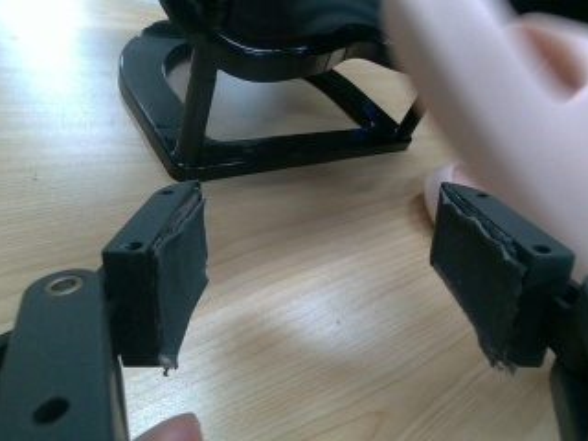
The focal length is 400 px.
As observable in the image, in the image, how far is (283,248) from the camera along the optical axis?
263 millimetres

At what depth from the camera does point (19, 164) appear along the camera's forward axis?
239mm

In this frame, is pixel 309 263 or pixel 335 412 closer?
pixel 335 412

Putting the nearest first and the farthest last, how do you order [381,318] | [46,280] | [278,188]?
1. [46,280]
2. [381,318]
3. [278,188]

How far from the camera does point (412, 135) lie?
1.511 ft

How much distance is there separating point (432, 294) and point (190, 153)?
194 millimetres

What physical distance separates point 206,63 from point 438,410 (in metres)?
0.23

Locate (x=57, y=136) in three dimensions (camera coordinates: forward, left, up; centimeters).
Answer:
(26.7, 16.0, 5.7)

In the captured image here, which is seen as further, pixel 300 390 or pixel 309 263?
pixel 309 263

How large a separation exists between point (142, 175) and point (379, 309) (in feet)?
0.59

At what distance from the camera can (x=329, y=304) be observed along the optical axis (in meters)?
0.24

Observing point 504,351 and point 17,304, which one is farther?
point 17,304

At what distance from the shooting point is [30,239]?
0.21m

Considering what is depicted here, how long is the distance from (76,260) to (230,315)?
86 millimetres

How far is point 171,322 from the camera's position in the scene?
84 millimetres

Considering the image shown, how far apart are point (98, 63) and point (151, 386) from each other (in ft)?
0.96

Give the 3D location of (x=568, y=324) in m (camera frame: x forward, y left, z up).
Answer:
(0.071, -0.050, -0.019)

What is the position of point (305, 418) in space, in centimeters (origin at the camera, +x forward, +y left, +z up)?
(18.9, -0.6, -9.4)

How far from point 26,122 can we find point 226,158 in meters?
0.14

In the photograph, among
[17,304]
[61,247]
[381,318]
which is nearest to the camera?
[17,304]

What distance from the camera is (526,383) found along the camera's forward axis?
252 millimetres

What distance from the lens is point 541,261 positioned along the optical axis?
0.238ft

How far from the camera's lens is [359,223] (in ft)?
1.01
